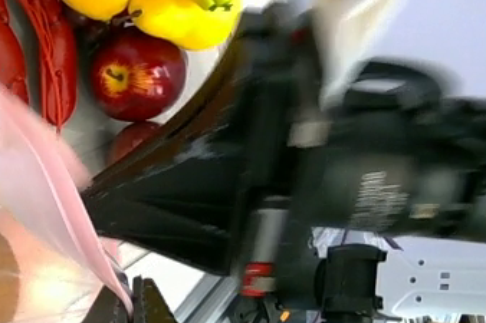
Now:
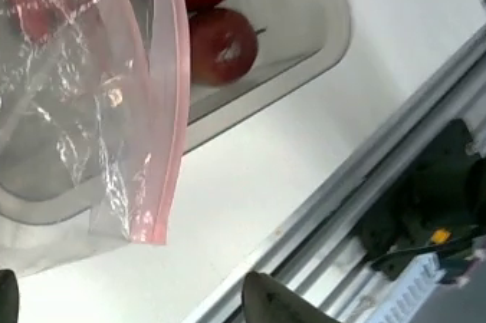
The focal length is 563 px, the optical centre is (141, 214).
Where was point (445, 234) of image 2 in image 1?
[288, 313]
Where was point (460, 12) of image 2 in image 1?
hidden
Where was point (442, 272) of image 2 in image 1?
out of view
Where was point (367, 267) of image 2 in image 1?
out of view
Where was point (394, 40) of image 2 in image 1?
hidden
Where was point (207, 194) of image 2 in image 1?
hidden
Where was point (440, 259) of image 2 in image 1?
out of view
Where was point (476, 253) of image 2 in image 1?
out of view
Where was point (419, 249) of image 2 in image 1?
out of view
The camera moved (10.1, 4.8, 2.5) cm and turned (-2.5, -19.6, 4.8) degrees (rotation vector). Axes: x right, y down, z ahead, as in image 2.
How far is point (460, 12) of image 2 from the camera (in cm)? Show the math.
In image 1: hidden, so can't triangulate
Depth by eye ≈ 61.4 cm
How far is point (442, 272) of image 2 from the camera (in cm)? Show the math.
In image 1: out of view, so can't triangulate
Depth by eye ≈ 57.6 cm
